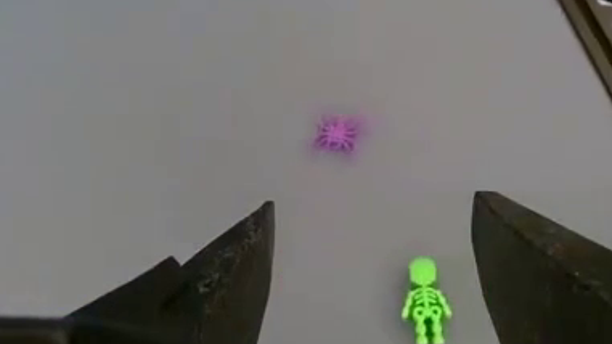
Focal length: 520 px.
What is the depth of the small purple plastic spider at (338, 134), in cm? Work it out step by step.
Physical size ≈ 2.1 cm
Edges: (317, 134), (359, 134)
Size in pixels = 359 - 317 = 42 px
Distance from the camera = focal length * physical size / size in pixels = 520 * 2.1 / 42 = 26.0 cm
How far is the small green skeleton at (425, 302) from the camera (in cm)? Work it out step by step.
Physical size ≈ 1.7 cm
Edges: (405, 302), (447, 302)
Size in pixels = 447 - 405 = 42 px
Distance from the camera = focal length * physical size / size in pixels = 520 * 1.7 / 42 = 21.0 cm
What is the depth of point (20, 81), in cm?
29.7
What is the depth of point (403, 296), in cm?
22.1
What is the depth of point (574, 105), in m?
0.256
